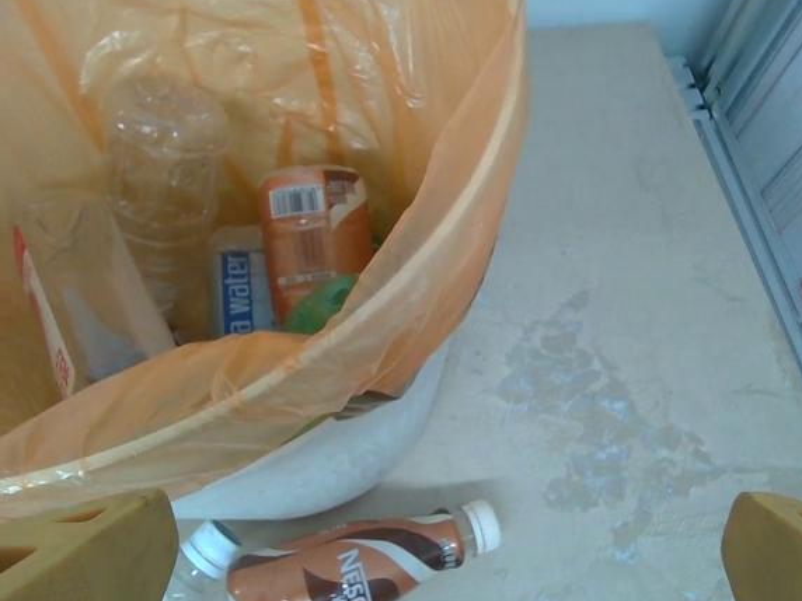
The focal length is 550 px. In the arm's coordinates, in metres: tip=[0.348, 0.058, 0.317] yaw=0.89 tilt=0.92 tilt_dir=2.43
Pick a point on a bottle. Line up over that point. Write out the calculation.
Bottle: at (300, 591)
Where the gripper would land: (439, 568)
Gap right in the image: about -0.077 m
Gap up in the image: about -0.013 m
Image right, in the arm's axes = (cos(yaw), sin(yaw)) = (cos(0.89), sin(0.89)) = (0.629, 0.777)
Image up, in the arm's axes = (-sin(yaw), cos(yaw)) = (-0.777, 0.629)
Move = gap right * image right + gap up * image up = -0.077 * (0.629, 0.777) + (-0.013) * (-0.777, 0.629) = (-0.038, -0.068) m
Target = tip + move = (0.348, 0.058) + (-0.038, -0.068) = (0.310, -0.010) m
Distance to move = sqrt((-0.038)^2 + (-0.068)^2) = 0.078 m
Lined up before moving (within 0.02 m)? 0.078 >= 0.02, so no
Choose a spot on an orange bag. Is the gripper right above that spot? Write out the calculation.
Orange bag: at (394, 83)
Where the gripper would land: (439, 568)
Gap right in the image: about -0.024 m
Gap up in the image: about 0.207 m
Image right, in the arm's axes = (cos(yaw), sin(yaw)) = (cos(0.89), sin(0.89)) = (0.629, 0.777)
Image up, in the arm's axes = (-sin(yaw), cos(yaw)) = (-0.777, 0.629)
Move = gap right * image right + gap up * image up = -0.024 * (0.629, 0.777) + 0.207 * (-0.777, 0.629) = (-0.176, 0.112) m
Target = tip + move = (0.348, 0.058) + (-0.176, 0.112) = (0.172, 0.170) m
Distance to move = sqrt((-0.176)^2 + 0.112^2) = 0.209 m
Lined up (within 0.02 m)? 0.209 >= 0.02, so no
